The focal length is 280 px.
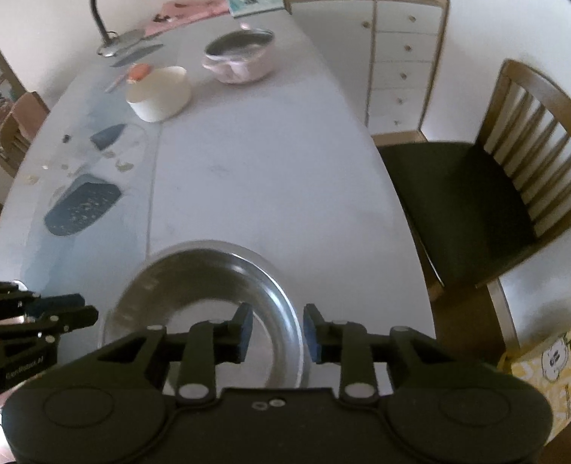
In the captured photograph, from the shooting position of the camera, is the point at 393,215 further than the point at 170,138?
No

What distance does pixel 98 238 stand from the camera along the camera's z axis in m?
0.333

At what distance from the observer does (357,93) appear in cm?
105.3

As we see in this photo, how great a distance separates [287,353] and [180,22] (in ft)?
3.465

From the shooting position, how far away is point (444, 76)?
91.7cm

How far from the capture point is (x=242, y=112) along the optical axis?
1.350 feet

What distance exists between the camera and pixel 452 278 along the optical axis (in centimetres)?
56.0

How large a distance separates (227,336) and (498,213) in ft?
2.696

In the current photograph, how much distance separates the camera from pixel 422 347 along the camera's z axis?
7.4 cm

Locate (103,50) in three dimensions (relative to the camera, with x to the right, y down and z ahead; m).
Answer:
(-0.687, -0.708, 0.736)

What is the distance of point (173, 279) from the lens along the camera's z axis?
0.256 m

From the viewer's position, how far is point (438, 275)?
567 mm

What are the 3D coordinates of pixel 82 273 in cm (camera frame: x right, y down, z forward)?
(-27.7, 5.4, 30.9)

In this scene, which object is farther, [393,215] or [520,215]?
[520,215]

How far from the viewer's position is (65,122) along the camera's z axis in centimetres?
53.5

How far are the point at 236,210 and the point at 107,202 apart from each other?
0.705 ft

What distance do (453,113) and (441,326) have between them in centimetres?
87.2

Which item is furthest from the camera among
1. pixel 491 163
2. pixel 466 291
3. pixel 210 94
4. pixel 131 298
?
pixel 466 291

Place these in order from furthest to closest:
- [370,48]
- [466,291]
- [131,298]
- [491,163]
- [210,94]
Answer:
[466,291] > [370,48] > [491,163] > [210,94] > [131,298]

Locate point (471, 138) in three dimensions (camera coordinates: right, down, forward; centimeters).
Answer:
(74.3, -38.0, 90.4)

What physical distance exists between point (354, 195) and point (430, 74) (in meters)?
1.077

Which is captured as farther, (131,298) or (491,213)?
(491,213)

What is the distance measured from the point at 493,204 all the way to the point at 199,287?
786mm
